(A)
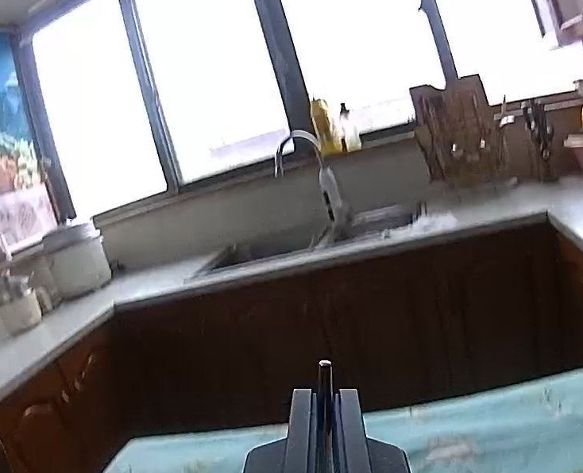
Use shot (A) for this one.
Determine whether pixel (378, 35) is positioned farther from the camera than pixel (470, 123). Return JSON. {"answer": true}
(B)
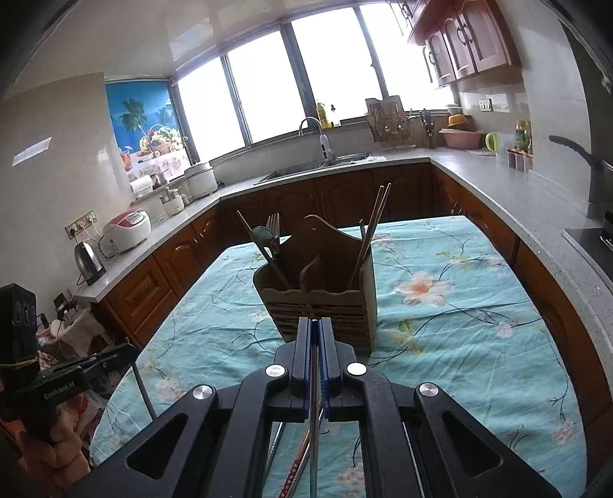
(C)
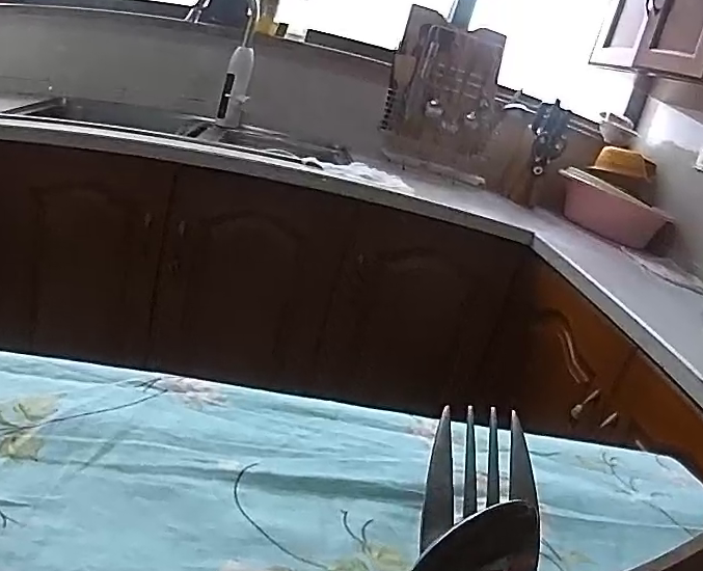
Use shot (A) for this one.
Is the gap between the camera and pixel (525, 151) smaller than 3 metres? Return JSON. {"answer": true}
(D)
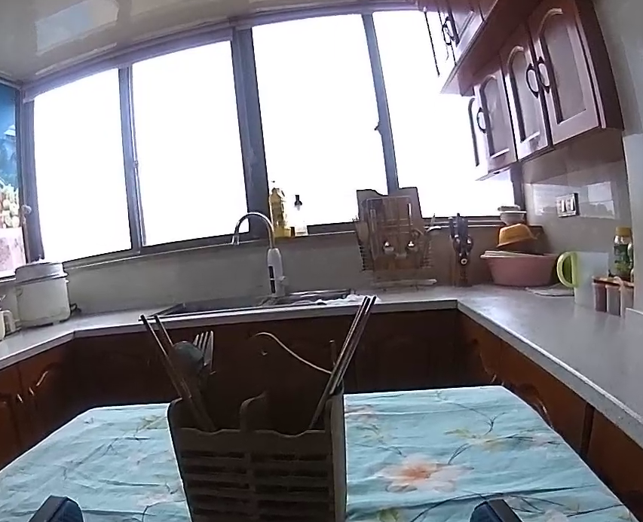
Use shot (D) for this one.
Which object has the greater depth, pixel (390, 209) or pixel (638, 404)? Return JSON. {"answer": "pixel (390, 209)"}
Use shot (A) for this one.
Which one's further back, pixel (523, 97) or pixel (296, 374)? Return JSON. {"answer": "pixel (523, 97)"}
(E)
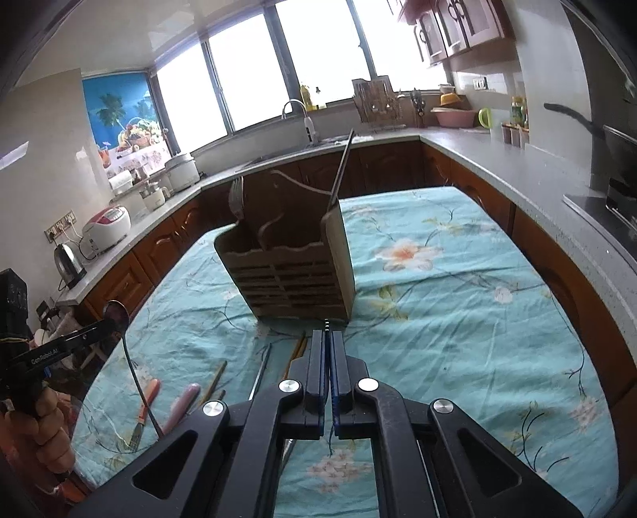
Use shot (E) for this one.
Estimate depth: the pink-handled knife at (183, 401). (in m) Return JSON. {"answer_m": 0.23}
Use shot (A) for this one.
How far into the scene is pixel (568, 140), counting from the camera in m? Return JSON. {"answer_m": 1.39}
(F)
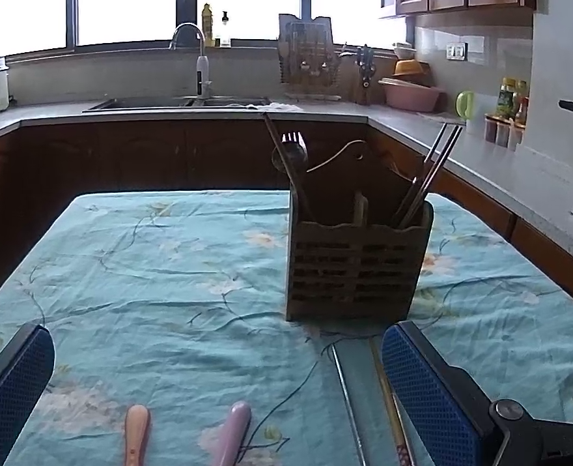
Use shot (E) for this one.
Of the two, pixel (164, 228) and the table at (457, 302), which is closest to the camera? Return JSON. {"answer": "table at (457, 302)"}
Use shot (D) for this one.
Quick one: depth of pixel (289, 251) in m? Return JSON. {"answer_m": 1.96}
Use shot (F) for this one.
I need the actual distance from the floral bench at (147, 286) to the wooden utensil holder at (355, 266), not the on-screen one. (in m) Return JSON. {"answer_m": 0.25}
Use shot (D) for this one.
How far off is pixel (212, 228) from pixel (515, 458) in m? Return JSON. {"answer_m": 1.82}
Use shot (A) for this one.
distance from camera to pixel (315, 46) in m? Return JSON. {"answer_m": 1.79}
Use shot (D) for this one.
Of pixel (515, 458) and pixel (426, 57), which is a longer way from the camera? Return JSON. {"answer": "pixel (426, 57)"}
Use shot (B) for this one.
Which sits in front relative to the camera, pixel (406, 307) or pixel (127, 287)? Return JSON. {"answer": "pixel (406, 307)"}
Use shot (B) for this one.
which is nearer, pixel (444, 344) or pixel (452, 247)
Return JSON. {"answer": "pixel (444, 344)"}
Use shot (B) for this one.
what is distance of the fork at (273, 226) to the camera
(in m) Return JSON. {"answer_m": 0.32}
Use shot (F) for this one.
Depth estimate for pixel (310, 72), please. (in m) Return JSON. {"answer_m": 1.83}
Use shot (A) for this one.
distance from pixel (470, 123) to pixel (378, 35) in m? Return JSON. {"answer_m": 0.54}
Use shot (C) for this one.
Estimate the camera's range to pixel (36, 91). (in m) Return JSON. {"answer_m": 1.58}
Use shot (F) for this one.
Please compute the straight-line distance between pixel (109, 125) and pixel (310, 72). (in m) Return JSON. {"answer_m": 0.95}
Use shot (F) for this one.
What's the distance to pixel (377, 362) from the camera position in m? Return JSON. {"answer_m": 0.39}
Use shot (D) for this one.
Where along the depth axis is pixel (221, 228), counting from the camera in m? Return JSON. {"answer_m": 2.08}
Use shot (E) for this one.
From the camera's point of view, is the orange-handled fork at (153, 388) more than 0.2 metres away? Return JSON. {"answer": true}
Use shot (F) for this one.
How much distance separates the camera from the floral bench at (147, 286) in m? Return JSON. {"answer_m": 0.49}
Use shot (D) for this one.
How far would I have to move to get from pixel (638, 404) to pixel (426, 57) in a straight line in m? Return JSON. {"answer_m": 1.97}
